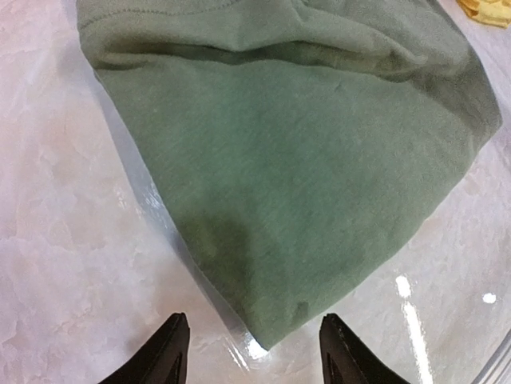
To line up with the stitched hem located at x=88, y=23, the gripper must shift left.
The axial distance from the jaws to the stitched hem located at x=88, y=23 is 5.9 cm.
